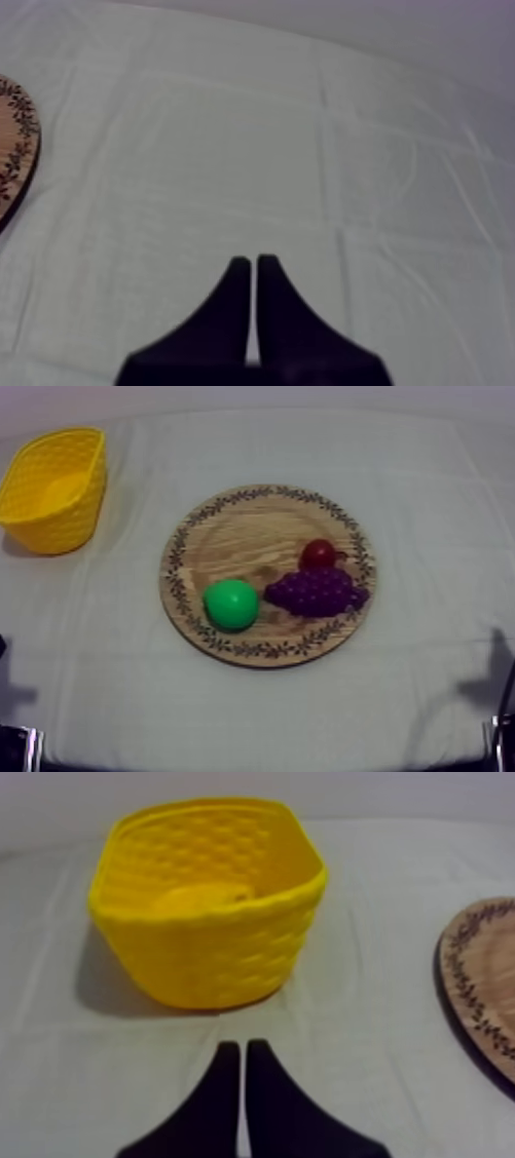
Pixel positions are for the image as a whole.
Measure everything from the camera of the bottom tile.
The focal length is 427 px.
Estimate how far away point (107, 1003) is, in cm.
39.8
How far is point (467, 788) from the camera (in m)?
0.641
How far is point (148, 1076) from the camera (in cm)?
33.4
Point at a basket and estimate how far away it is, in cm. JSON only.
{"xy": [208, 950], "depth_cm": 31.5}
